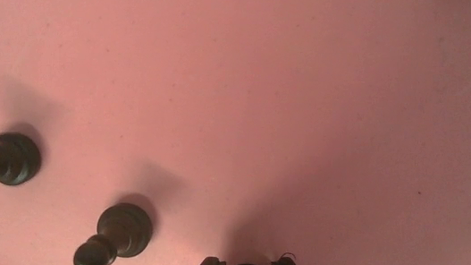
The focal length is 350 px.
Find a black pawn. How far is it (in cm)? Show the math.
Pixel: (124, 225)
Edge pixels: (96, 231), (132, 256)
Apparent size = sqrt((132 - 96)^2 + (256 - 231)^2) = 44 px
Actual size: about 1.2 cm
Depth = focal length * actual size / apparent size = 350 * 1.2 / 44 = 9.5 cm
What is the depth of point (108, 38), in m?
0.094
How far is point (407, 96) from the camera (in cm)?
8.4
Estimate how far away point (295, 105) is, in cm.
8.9
